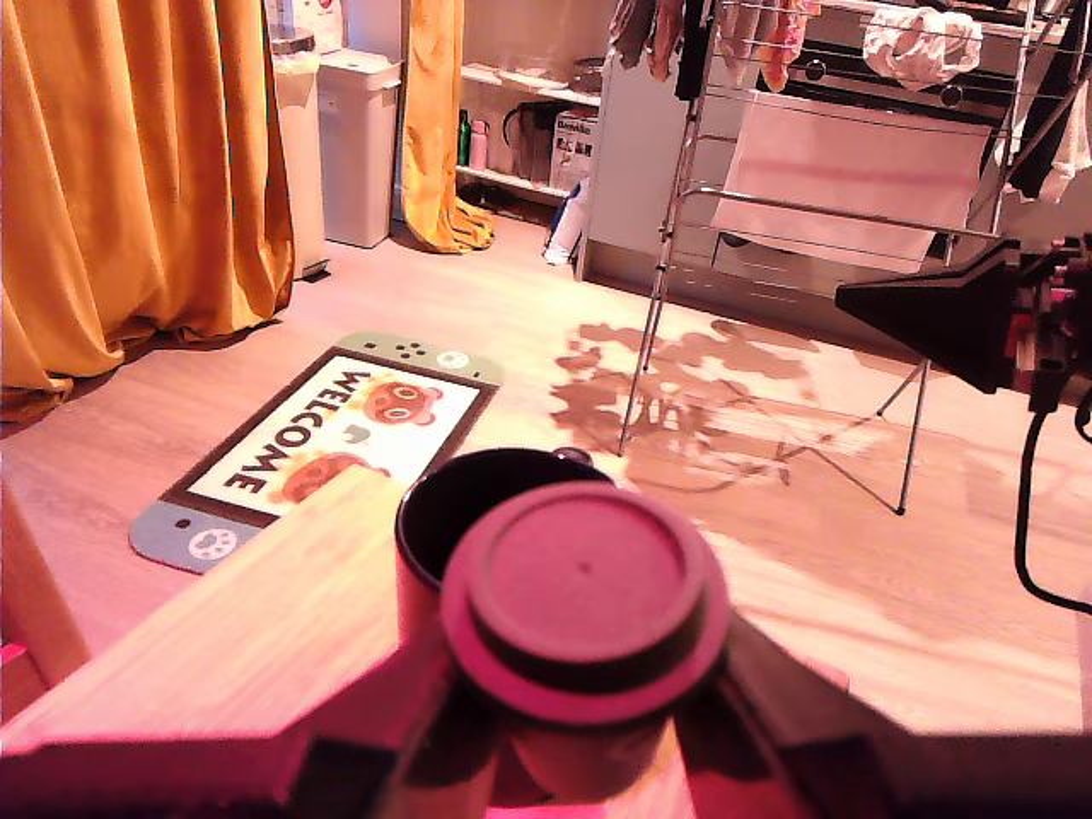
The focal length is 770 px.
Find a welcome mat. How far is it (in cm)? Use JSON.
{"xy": [316, 447], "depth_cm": 163.4}
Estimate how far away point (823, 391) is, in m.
2.093
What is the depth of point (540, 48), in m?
2.762
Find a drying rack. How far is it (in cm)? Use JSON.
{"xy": [819, 209], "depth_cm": 155.9}
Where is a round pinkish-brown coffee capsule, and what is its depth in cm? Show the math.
Pixel: (582, 598)
Opposite edges: (447, 639), (722, 571)
Size in the image = √((722 - 447)² + (639 - 571)²) = 283 px
True size ≈ 3.4 cm
Depth = focal length × true size / size in the image = 770 × 3.4 / 283 = 9.3 cm
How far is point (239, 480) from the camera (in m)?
1.523
